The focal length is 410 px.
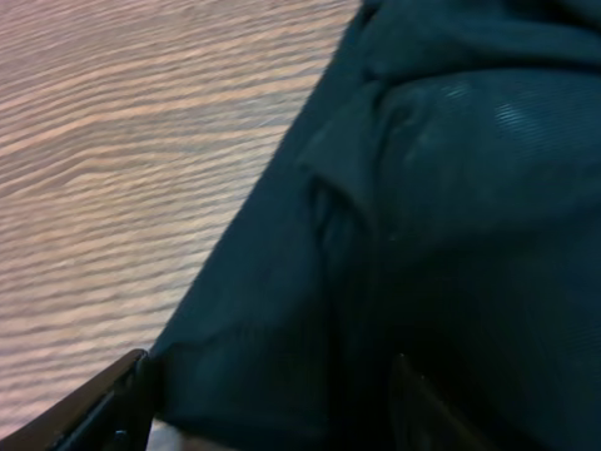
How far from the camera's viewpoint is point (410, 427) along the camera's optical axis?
85 mm

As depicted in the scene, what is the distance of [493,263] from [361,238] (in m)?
0.030

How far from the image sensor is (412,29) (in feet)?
0.343

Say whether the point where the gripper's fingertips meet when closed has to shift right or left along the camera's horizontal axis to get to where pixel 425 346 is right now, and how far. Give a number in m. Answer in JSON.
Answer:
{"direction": "right", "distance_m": 0.037}

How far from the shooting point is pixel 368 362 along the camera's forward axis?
10.0cm

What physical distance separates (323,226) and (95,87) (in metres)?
0.110

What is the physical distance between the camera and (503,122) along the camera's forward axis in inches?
3.78

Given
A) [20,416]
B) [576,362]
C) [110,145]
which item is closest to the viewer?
[576,362]

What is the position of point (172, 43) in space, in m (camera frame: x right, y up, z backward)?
(-0.049, 0.070, -0.151)

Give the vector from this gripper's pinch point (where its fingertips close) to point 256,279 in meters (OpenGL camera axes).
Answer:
(-0.005, 0.020, -0.013)

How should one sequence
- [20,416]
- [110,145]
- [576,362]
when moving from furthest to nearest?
1. [110,145]
2. [20,416]
3. [576,362]

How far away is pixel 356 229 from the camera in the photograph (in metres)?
0.101

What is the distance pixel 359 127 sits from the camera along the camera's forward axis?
10.2 cm

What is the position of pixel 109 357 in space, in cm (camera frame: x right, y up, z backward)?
(-5.8, -4.0, -12.0)

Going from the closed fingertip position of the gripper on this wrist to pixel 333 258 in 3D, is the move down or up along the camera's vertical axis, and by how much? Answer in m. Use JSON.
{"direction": "up", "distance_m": 0.026}

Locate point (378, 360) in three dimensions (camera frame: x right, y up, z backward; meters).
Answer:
(0.019, -0.033, -0.100)

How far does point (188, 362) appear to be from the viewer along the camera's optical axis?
107mm

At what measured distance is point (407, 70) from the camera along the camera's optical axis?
0.105 metres

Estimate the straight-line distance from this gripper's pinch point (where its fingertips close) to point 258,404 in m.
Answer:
0.013

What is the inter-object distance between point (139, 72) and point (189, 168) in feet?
0.158

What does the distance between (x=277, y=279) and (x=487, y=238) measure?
5.0 cm

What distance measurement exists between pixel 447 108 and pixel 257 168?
5.9 cm

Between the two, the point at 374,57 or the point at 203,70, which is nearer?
the point at 374,57

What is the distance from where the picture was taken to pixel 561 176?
93 mm

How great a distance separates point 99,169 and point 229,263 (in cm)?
6.4

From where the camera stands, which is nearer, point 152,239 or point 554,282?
point 554,282
